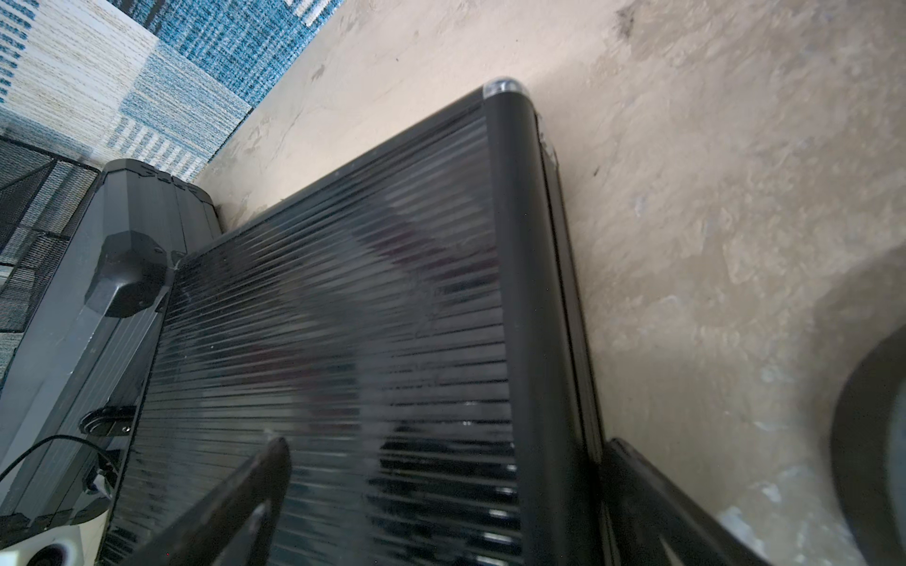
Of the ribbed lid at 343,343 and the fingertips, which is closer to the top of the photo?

The ribbed lid at 343,343 is nearer the top of the photo than the fingertips.

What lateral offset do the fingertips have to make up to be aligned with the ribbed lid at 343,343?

Around 2.0in left.

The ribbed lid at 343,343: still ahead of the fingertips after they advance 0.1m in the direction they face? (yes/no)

no

